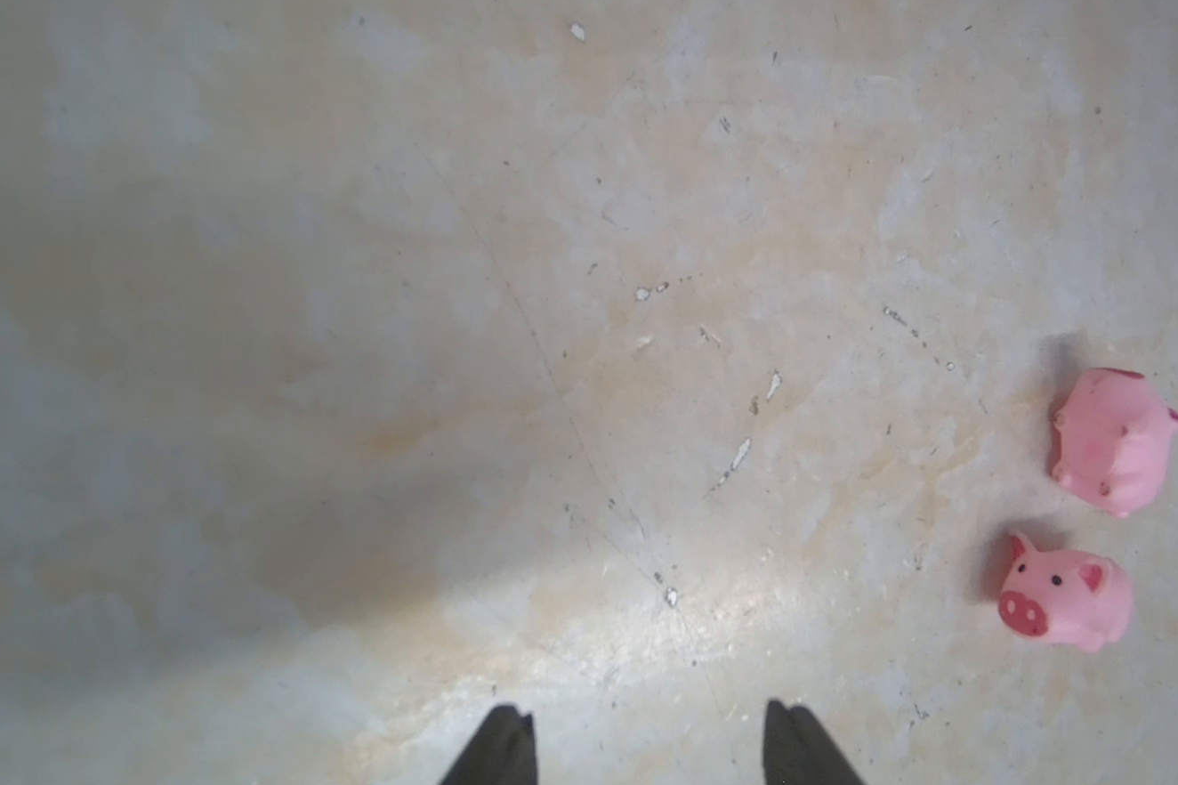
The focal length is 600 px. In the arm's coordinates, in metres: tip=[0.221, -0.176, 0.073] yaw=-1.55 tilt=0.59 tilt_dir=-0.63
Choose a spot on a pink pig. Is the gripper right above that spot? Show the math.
Pink pig: pixel (1113, 421)
Spot straight below the gripper: (537, 587)
Gap right in the picture ≈ 0.186 m
Gap up in the picture ≈ 0.036 m
Picture right, in the arm's axes = (cos(yaw), sin(yaw)) = (cos(-1.55), sin(-1.55)) = (0.021, -1.000)
Picture up, in the arm's axes = (-sin(yaw), cos(yaw)) = (1.000, 0.021)
Move = gap right × picture right + gap up × picture up = 0.186 × (0.021, -1.000) + 0.036 × (1.000, 0.021) = (0.040, -0.185) m
New position = tip + move = (0.221, -0.176) + (0.040, -0.185) = (0.261, -0.361) m
Distance to move = √(0.040² + (-0.185)²) = 0.189 m
Lined up (within 0.02 m)? 0.189 ≥ 0.02, so no
